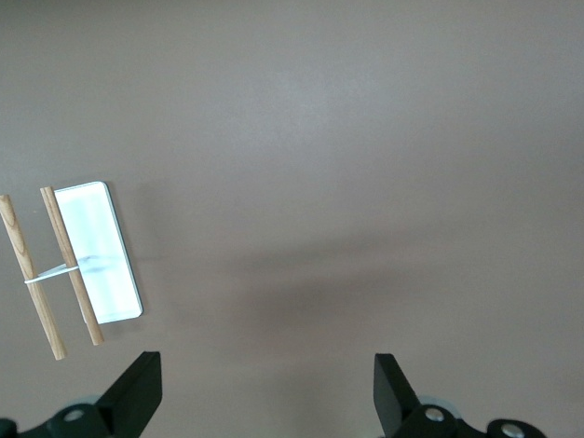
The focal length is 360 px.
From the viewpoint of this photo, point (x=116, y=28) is 55.6cm away.
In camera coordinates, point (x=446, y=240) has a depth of 58.1cm.
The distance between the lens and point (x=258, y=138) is 57.1cm.
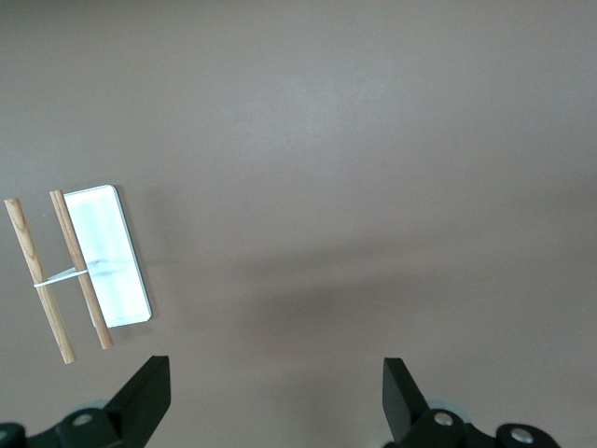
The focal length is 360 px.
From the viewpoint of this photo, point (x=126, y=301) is 62.7cm away.
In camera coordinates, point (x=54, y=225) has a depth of 61.3cm.
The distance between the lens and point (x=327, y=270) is 60.2cm.
